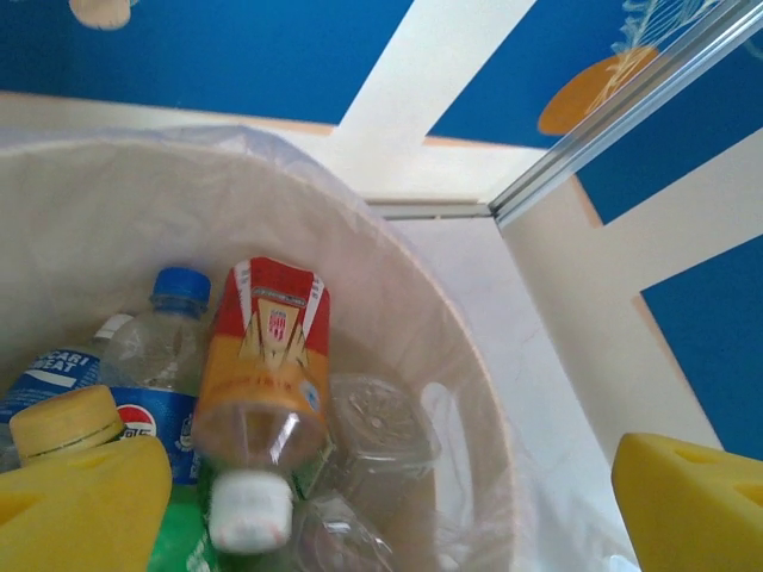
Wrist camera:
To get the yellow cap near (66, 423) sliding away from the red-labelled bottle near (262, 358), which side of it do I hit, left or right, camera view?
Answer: right
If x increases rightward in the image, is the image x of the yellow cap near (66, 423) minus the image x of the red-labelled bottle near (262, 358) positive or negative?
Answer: negative
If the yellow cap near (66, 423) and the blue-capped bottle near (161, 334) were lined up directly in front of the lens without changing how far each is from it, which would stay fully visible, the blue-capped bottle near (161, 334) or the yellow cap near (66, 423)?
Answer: the yellow cap
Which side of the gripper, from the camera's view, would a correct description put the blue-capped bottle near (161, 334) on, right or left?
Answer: left
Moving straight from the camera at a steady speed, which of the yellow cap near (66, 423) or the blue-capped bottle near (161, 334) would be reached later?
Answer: the blue-capped bottle
